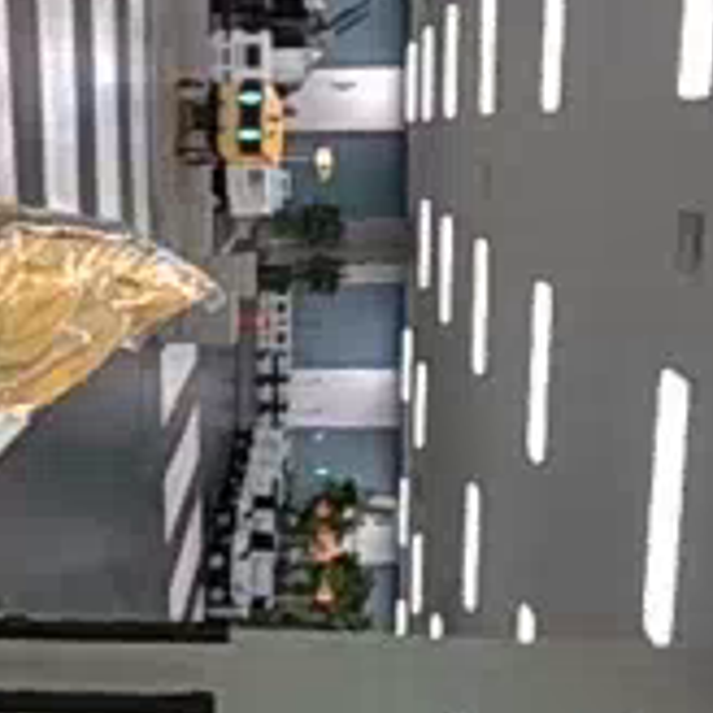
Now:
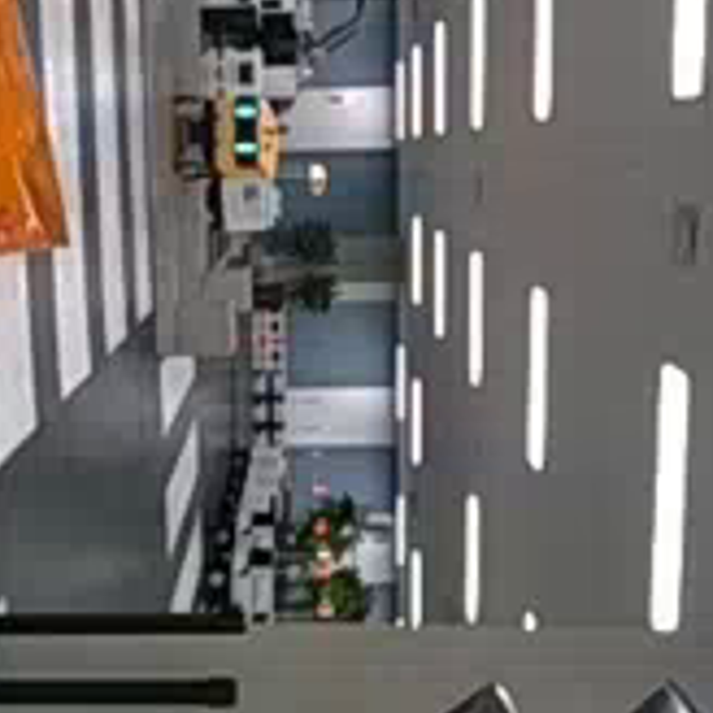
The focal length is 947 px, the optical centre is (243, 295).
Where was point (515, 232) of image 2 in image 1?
[521, 223]
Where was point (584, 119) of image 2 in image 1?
[593, 113]
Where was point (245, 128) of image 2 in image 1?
[250, 114]
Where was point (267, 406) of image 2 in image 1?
[271, 387]
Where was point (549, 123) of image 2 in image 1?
[558, 115]
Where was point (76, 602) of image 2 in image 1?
[68, 594]
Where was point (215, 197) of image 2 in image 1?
[220, 181]
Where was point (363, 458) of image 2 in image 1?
[366, 440]
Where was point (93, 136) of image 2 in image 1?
[92, 121]
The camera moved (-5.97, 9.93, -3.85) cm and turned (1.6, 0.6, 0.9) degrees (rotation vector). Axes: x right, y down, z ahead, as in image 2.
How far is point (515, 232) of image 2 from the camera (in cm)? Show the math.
Match in image 1: (521, 223)
Lens distortion: small
With the camera's turn undone = (521, 223) rotated by (-1.6, -0.6, -0.9) degrees = (509, 245)
Parallax in y = 245 - 232 = 13 px
Pixels from centre = 245 - 295 = -50 px
Depth = (focal length * move down - pixels from centre * move ahead) / parallax = (947 * 9.93 - (-50) * (-3.85)) / 13 = (9403.71 - 192.5) / 13 = 9211.21 / 13 = 708.6 cm
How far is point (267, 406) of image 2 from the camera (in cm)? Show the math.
Match in image 1: (271, 387)
Lens distortion: small
With the camera's turn undone = (271, 387) rotated by (-1.6, -0.6, -0.9) degrees = (263, 413)
Parallax in y = 413 - 406 = 7 px, too small to triangulate
Depth ~ 1320.8 cm
